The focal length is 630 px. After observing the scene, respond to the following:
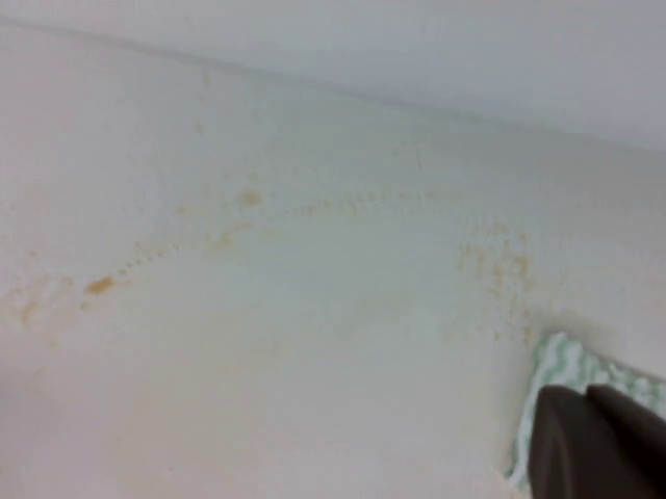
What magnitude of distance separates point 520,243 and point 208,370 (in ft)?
0.840

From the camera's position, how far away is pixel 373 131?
54.7 cm

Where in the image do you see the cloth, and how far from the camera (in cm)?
(567, 364), 43.7 cm

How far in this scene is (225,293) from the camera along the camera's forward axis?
50.1 cm

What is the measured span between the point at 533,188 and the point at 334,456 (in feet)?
0.848

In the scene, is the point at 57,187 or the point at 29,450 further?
the point at 57,187

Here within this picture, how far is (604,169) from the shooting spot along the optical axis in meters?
0.499

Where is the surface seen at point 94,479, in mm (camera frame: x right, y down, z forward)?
(-164, 159, 451)

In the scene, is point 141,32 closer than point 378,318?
No

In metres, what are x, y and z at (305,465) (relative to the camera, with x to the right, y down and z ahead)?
(-0.013, 0.143, 0.432)

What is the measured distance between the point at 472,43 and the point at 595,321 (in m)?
0.217

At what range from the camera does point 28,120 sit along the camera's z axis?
2.010 feet

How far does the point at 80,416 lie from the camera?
0.474 m

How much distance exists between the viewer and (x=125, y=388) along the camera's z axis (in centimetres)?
47.8

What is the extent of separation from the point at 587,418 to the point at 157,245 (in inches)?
18.48

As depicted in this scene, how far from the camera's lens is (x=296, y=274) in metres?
0.498

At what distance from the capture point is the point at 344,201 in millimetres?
522
